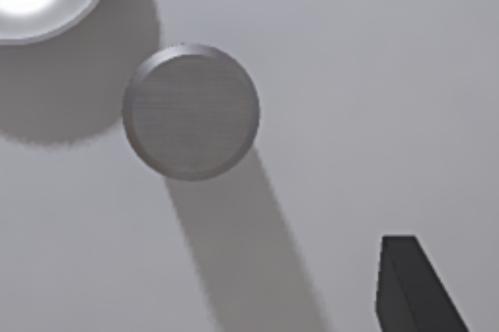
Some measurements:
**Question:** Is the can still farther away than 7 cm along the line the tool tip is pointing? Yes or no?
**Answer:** Yes

